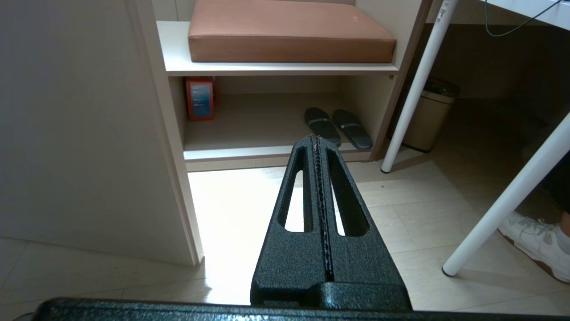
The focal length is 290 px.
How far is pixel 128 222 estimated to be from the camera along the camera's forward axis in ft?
2.395

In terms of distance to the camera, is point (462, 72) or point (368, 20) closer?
point (368, 20)

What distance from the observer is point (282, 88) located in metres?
1.481

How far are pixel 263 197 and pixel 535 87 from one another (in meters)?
1.767

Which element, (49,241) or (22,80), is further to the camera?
(49,241)

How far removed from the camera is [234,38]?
2.888 feet

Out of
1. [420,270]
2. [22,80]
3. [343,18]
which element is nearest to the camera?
[22,80]

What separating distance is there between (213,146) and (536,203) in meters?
1.324

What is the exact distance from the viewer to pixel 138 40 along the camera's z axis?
0.427 metres

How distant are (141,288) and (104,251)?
0.172 m

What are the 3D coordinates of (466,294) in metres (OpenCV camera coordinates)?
(0.543, 0.379, 0.836)

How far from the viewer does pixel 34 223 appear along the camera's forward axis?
0.790 metres

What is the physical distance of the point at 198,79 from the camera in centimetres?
117.4

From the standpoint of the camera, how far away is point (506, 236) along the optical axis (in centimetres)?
99.2

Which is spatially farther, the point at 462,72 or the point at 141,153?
the point at 462,72

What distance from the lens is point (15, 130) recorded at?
0.570m

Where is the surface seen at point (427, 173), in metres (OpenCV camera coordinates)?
(0.618, 0.028, 1.217)

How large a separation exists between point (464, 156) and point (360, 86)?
1.932 ft

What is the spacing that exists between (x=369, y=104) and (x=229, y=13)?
2.184ft

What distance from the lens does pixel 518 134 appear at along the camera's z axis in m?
1.467

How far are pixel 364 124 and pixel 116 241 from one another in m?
1.039

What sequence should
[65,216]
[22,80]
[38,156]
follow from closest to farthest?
1. [22,80]
2. [38,156]
3. [65,216]

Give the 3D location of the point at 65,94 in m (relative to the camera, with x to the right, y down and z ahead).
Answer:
(-0.386, -0.128, 0.498)
